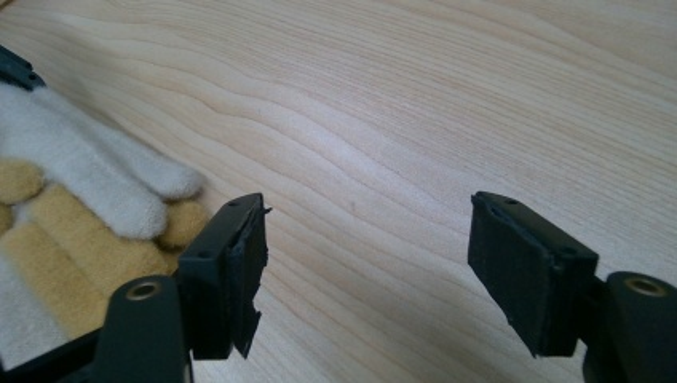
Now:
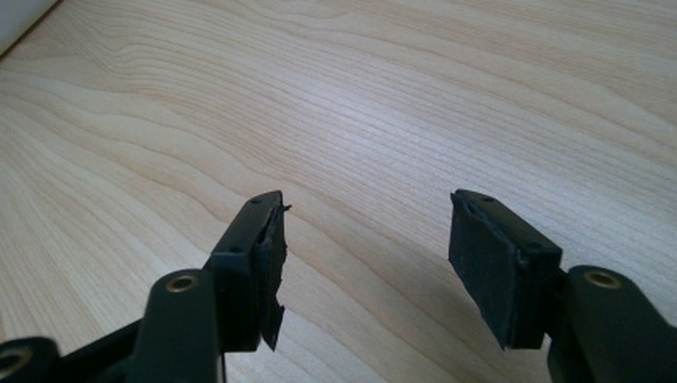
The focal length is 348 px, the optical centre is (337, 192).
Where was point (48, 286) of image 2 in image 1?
hidden
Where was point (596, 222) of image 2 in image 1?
[523, 105]
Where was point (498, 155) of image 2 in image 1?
[452, 62]
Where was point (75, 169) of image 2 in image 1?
[86, 81]
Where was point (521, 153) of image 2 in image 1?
[470, 61]
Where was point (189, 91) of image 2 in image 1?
[195, 21]
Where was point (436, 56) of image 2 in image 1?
out of view
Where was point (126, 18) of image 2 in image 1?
out of view
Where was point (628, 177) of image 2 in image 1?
[549, 75]
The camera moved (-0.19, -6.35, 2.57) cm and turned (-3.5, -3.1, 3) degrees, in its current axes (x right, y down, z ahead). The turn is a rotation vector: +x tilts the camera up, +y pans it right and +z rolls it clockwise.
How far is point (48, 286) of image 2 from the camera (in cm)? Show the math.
In image 1: hidden, so can't triangulate
Estimated depth ≈ 17.1 cm
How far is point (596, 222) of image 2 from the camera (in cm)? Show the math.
In image 1: (523, 105)
Lens distortion: small
With the camera's turn undone = (523, 105) rotated by (3.5, 3.1, -3) degrees = (546, 68)
Shift in y = 68 - 222 = -154 px
Pixels from centre = 68 - 192 = -124 px
Depth = (focal length × move down - pixels from centre × move ahead) / shift = (348 × (-6.35) - (-124) × 2.57) / (-154) = (-2209.8 - (-318.68)) / (-154) = -1891.12 / (-154) = 12.3 cm
